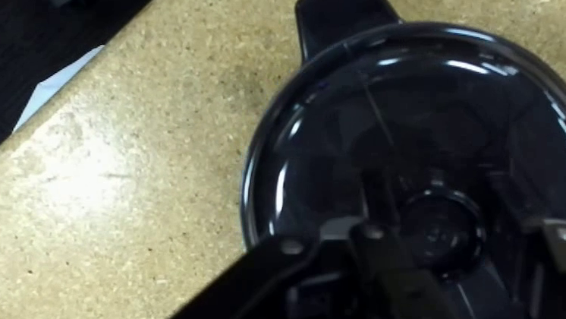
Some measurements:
Input: What's the range from the camera to the black lid at (422, 86)? Give it in m. Digits only.
Output: 0.168
Input: Please report the distance between the lens and the point at (419, 57). Give it in m. Digits only.
Output: 0.167
Input: Tell me: the point at (325, 176) or the point at (184, 232), which is nearer the camera?
Output: point at (325, 176)
Input: How far is the point at (184, 28) from me, looking through this camera? Give it in m. Digits only.
Output: 0.240
Input: please estimate depth for the point at (119, 119)
Give it in m. Digits only.
Output: 0.250
